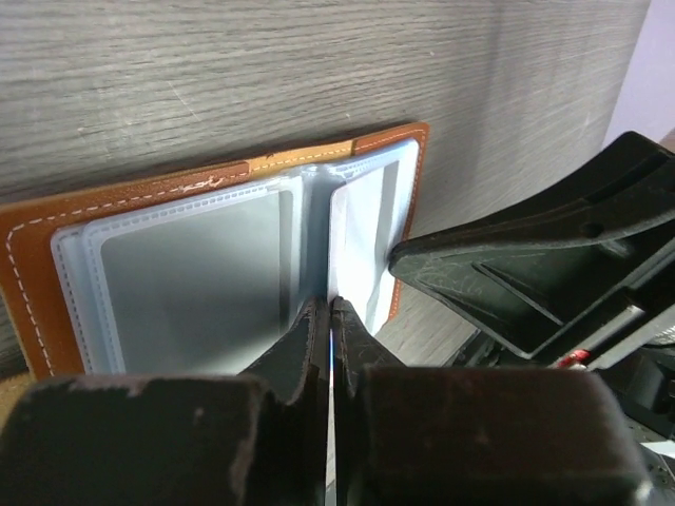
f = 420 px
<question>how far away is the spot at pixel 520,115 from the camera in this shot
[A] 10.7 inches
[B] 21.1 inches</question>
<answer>A</answer>
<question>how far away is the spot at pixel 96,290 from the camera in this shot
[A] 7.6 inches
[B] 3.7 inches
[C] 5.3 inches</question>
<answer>B</answer>
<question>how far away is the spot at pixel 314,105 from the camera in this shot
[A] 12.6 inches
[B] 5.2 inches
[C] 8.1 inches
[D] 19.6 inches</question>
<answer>B</answer>
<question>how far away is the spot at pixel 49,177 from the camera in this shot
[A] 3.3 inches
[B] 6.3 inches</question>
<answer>A</answer>
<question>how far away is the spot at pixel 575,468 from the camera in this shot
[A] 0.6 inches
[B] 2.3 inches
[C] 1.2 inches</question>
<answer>C</answer>
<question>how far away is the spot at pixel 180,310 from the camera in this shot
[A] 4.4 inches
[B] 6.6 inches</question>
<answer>A</answer>
